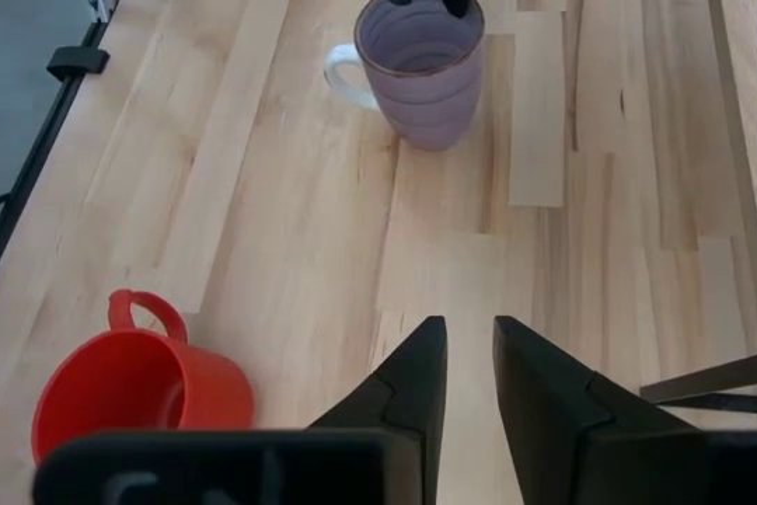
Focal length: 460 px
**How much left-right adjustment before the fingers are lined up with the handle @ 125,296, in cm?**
I'd say 19.8 centimetres to the left.

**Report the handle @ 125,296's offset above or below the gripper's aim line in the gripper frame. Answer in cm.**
You'd move 6.5 centimetres down.

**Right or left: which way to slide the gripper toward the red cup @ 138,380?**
Left!

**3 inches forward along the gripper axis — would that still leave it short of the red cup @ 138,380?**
Yes

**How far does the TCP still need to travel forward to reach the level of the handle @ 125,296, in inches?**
Around 6.0 inches forward.

